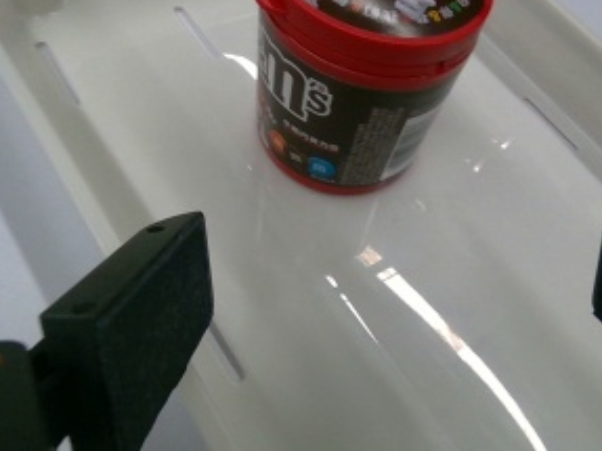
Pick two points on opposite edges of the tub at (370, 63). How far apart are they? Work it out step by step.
Physical span: about 6.1 cm
Edges: (259, 71), (460, 71)
Span in the image = 460 - 259 = 201 px
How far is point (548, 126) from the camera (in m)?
0.223
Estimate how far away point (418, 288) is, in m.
0.166
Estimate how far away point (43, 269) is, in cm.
14.0
